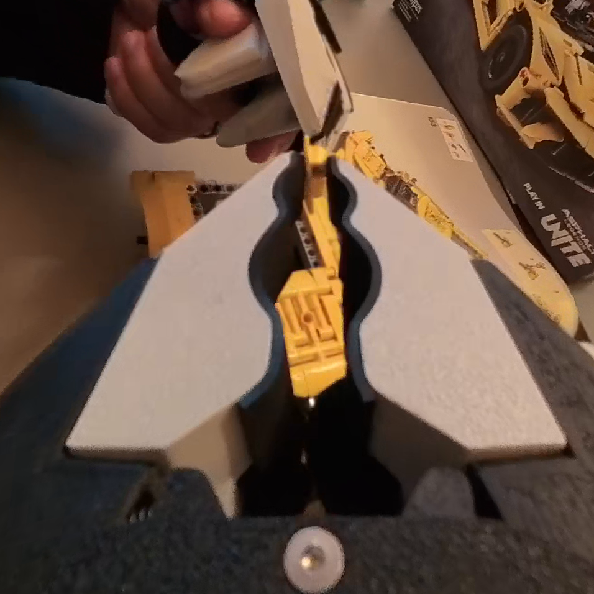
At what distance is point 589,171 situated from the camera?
1.358 ft

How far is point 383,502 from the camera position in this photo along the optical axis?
26.1cm

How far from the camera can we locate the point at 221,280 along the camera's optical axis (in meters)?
0.092

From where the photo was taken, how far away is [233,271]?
0.306 feet

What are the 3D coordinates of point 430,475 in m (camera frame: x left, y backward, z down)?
(-0.016, -0.064, 0.020)

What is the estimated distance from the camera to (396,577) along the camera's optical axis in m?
0.053

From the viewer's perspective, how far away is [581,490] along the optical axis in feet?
0.203

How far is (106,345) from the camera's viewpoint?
82 millimetres

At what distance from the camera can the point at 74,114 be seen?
0.323 metres

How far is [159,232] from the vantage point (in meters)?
0.266
